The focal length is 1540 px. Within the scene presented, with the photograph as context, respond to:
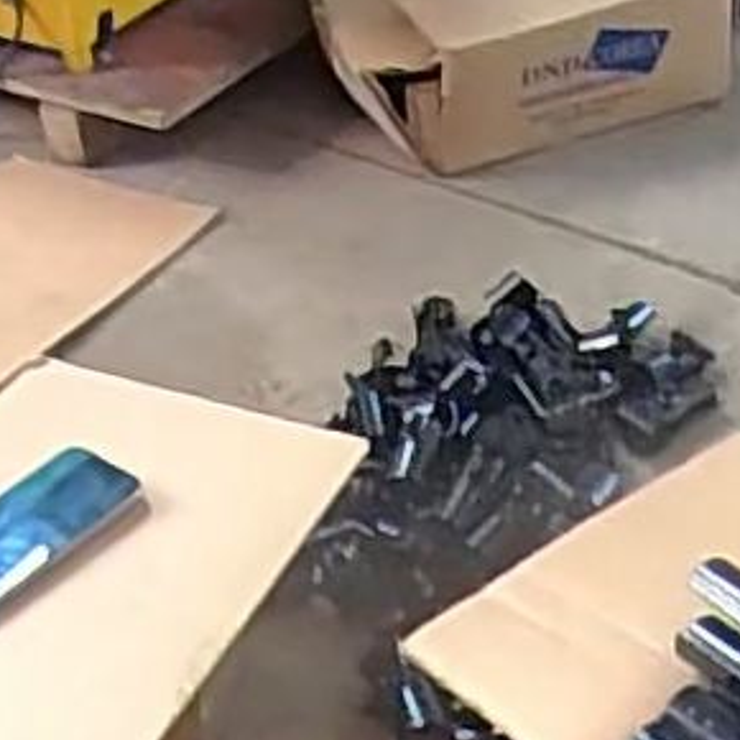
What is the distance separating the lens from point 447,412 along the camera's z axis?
1086 millimetres

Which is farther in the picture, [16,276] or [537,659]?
[16,276]

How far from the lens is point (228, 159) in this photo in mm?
1549

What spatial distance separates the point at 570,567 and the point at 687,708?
147 mm

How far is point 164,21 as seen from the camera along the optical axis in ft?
5.305

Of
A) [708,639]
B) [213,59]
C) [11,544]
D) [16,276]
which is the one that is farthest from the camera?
[213,59]

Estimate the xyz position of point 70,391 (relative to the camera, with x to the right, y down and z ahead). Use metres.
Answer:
(-0.205, 0.015, 1.048)

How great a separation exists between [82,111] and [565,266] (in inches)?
20.75

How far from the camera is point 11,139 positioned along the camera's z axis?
1579 millimetres

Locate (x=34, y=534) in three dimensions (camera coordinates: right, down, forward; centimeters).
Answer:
(-20.1, 9.8, 91.8)

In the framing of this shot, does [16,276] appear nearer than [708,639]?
No

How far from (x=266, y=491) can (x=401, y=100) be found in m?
0.572

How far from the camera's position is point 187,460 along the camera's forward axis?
0.970 metres

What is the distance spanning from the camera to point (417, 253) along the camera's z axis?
4.463 feet

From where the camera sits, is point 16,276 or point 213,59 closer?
point 16,276

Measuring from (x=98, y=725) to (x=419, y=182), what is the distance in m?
0.762

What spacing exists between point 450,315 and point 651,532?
1.302ft

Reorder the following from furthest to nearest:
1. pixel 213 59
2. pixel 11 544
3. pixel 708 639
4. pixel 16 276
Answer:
pixel 213 59
pixel 16 276
pixel 11 544
pixel 708 639

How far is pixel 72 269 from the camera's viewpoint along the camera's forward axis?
1351 mm

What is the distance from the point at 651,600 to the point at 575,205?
69.4 centimetres

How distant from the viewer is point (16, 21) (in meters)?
1.535

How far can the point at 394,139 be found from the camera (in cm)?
148.9

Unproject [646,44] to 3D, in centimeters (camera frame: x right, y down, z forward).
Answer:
(25.2, -29.7, 140.7)
